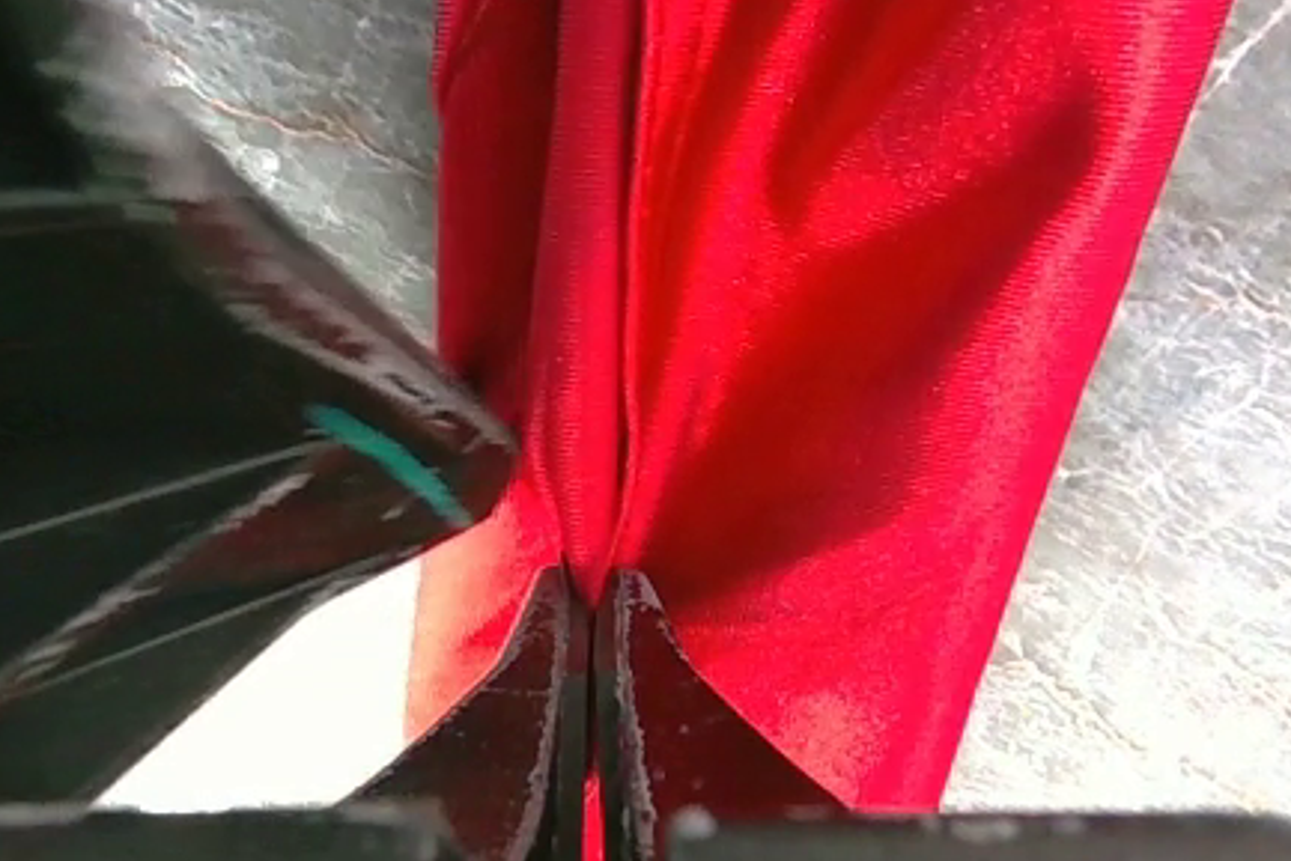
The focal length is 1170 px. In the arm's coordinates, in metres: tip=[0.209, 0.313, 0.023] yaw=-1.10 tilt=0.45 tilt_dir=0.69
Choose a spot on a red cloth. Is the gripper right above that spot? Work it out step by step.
Red cloth: pixel (833, 13)
Spot straight below the gripper: (607, 544)
Error right in the picture ≈ 0.026 m
Error up in the picture ≈ 0.070 m
Picture right, in the arm's axes = (cos(yaw), sin(yaw)) = (cos(-1.10), sin(-1.10)) = (0.454, -0.891)
Picture up, in the arm's axes = (-sin(yaw), cos(yaw)) = (0.891, 0.454)
Move = error right * picture right + error up * picture up = 0.026 * (0.454, -0.891) + 0.070 * (0.891, 0.454) = (0.074, 0.009) m
New position = tip + move = (0.209, 0.313) + (0.074, 0.009) = (0.283, 0.322) m
Length of the move = sqrt(0.074^2 + 0.009^2) = 0.075 m
Lined up (within 0.02 m)? 0.075 >= 0.02, so no
